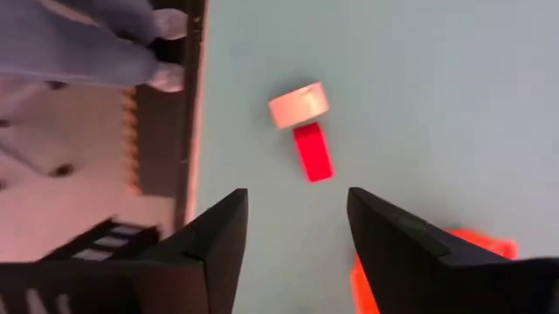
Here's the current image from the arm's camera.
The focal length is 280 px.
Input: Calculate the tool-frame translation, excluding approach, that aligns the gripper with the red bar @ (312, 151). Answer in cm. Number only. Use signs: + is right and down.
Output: [2.5, 4.7]
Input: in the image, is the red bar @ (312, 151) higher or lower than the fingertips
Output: higher
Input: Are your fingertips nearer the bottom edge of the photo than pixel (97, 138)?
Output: yes
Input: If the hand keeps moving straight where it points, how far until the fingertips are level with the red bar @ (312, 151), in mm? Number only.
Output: 191
